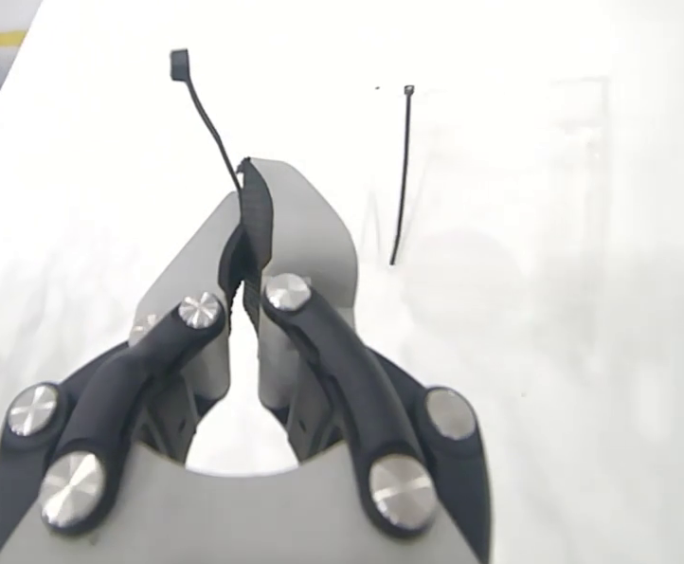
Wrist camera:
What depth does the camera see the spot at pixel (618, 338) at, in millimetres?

Roughly 215 mm from the viewpoint.

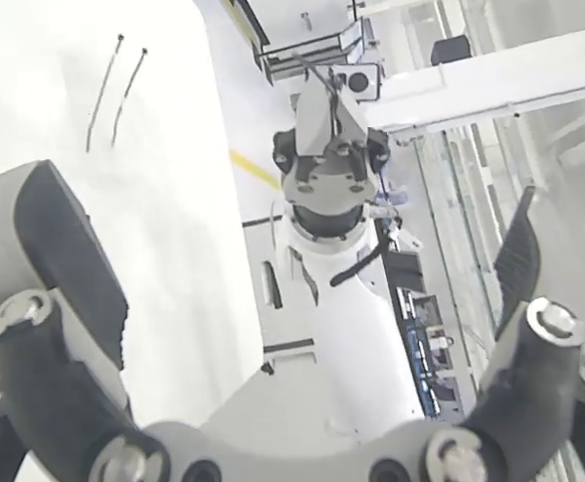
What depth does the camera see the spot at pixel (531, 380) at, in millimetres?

Roughly 78 mm from the viewpoint.

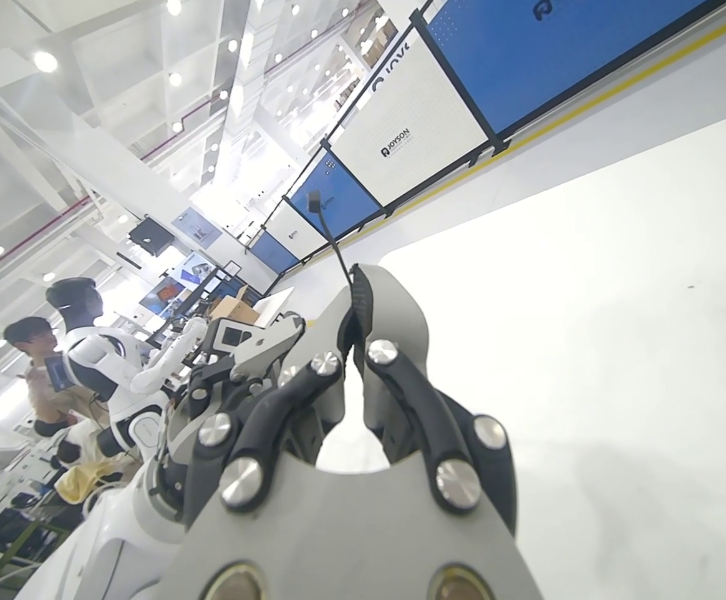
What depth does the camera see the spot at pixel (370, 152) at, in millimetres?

Roughly 2702 mm from the viewpoint.

